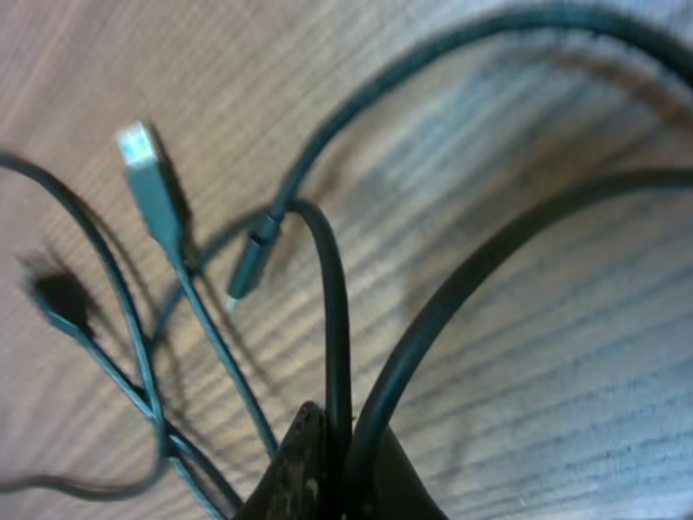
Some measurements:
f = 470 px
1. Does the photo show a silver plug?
Yes.
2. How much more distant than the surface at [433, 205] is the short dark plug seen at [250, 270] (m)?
0.029
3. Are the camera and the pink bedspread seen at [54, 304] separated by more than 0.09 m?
No pink bedspread in view.
